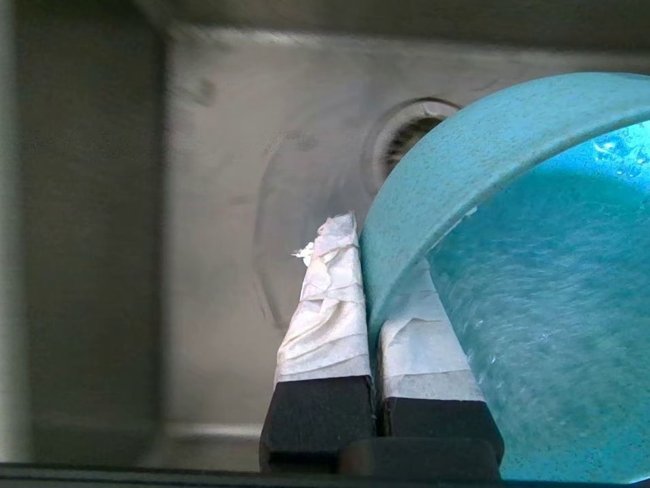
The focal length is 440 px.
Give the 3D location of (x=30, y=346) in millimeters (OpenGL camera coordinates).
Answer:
(-148, -52, -216)

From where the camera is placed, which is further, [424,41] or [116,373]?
[424,41]

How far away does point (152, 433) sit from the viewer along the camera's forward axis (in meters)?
0.370

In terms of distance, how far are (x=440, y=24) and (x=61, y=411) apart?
39.3cm

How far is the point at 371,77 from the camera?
1.312ft

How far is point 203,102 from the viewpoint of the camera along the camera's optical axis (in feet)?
1.282

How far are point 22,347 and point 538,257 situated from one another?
9.36 inches

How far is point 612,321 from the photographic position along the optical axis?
0.167m

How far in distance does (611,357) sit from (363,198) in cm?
27.0

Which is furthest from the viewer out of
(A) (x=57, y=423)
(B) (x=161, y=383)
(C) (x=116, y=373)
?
(B) (x=161, y=383)

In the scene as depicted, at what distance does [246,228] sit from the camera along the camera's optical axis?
0.405 meters

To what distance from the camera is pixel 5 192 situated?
0.193 metres

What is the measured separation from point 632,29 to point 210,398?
19.36 inches

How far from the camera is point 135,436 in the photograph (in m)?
0.341

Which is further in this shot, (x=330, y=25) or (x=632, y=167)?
(x=330, y=25)

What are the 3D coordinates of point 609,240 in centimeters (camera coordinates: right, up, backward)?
(10.5, 0.1, -16.3)

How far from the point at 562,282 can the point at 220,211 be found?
0.301 meters

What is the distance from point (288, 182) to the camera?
0.405 meters

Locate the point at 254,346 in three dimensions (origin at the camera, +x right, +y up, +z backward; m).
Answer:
(-0.067, -0.096, -0.410)

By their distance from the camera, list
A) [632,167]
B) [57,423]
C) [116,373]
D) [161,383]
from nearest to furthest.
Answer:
[632,167], [57,423], [116,373], [161,383]

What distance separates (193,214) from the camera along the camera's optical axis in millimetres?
400

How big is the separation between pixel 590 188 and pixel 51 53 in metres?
0.259
